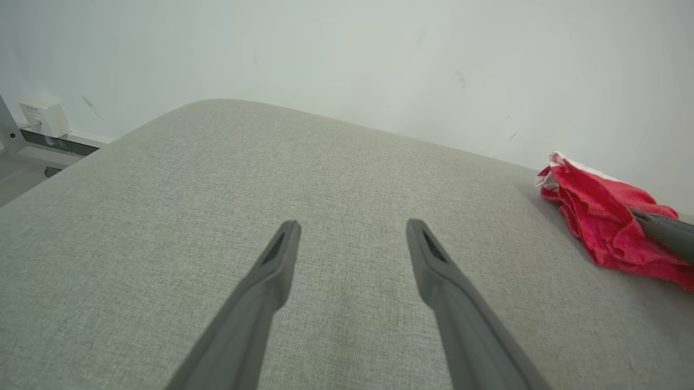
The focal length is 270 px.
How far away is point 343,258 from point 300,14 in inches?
19.76

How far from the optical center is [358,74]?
1.817 feet

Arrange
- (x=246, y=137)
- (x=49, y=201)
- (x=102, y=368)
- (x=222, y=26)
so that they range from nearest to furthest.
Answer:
(x=102, y=368), (x=49, y=201), (x=246, y=137), (x=222, y=26)

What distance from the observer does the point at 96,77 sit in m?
0.645

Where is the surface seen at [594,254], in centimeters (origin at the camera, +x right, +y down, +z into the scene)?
(23.4, 6.4, 24.0)

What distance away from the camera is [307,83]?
0.579 m

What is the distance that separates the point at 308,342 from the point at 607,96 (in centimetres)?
71.0

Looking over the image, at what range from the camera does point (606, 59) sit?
1.557 feet

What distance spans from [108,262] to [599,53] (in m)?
0.762

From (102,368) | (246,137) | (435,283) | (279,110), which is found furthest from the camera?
(279,110)

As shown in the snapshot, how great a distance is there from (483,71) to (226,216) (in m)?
0.541

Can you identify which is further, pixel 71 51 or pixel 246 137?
pixel 71 51

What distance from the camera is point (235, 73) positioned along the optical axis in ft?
1.940

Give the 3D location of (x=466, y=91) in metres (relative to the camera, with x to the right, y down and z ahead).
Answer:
(0.249, -0.197, 0.543)

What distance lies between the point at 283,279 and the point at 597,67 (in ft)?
2.278

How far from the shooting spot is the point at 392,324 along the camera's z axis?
0.547ft

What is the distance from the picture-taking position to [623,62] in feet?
1.550

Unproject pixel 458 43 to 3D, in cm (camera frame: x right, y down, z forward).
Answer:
(21.5, -27.4, 49.7)

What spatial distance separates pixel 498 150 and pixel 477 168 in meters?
0.303

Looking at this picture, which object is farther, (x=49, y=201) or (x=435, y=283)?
(x=49, y=201)

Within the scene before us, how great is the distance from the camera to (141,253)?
17.7 cm

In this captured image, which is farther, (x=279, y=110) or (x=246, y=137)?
(x=279, y=110)

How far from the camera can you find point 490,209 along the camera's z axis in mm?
276
